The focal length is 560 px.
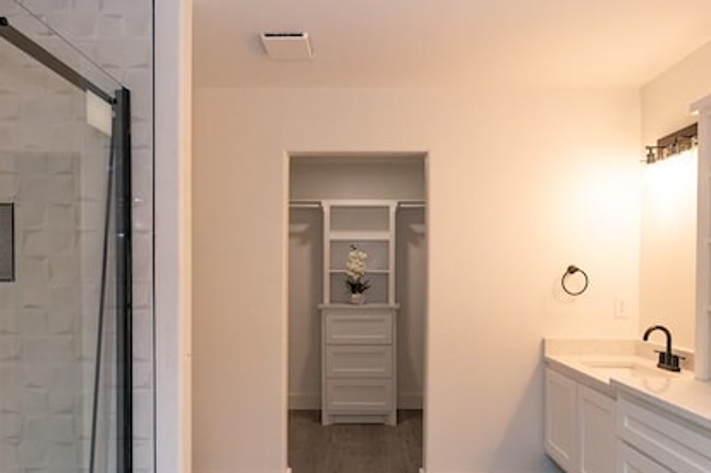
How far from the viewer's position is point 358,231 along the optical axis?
5.49m

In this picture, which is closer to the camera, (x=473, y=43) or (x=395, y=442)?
(x=473, y=43)

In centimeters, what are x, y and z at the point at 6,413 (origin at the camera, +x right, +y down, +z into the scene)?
(-123, 63, 193)

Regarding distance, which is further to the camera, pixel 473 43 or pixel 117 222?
pixel 473 43

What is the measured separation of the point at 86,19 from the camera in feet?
7.41

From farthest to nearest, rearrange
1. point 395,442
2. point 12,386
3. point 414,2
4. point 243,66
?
point 395,442
point 243,66
point 414,2
point 12,386

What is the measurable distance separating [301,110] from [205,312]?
1.32m

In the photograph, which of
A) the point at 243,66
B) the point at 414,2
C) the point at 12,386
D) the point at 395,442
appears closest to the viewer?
the point at 12,386

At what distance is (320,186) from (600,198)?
9.41ft

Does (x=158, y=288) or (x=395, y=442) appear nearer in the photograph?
(x=158, y=288)

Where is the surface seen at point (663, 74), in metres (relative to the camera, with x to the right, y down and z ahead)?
(1.66, -0.86, 3.05)

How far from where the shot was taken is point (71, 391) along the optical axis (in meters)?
2.03

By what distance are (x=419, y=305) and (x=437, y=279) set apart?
237 centimetres

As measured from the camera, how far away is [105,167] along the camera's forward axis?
214 cm

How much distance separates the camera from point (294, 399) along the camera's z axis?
552 centimetres

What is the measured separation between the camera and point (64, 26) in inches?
89.3

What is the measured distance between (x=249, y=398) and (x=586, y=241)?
2.20 meters

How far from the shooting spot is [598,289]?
10.7 ft

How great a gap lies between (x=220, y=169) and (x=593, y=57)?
83.2 inches

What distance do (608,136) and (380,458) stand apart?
2.69 m

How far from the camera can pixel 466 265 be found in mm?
3289

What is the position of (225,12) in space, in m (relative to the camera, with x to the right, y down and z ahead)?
(-0.54, -0.93, 2.44)

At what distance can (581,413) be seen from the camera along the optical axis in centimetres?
271
